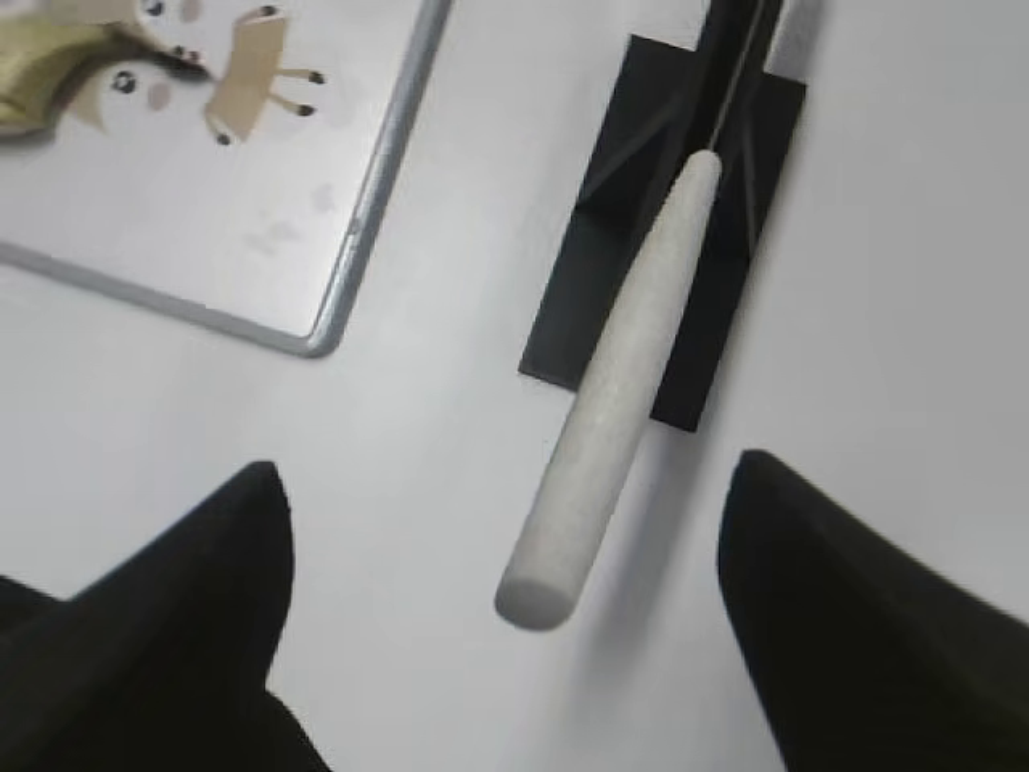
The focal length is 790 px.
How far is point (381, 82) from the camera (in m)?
0.35
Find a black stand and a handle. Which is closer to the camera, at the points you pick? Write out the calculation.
Black stand: pixel (613, 217), depth ≈ 34.2 cm
Handle: pixel (584, 481), depth ≈ 19.1 cm
Depths: 19.1 < 34.2
Closer to the camera: handle
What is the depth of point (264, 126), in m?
0.35
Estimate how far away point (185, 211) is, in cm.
35.4
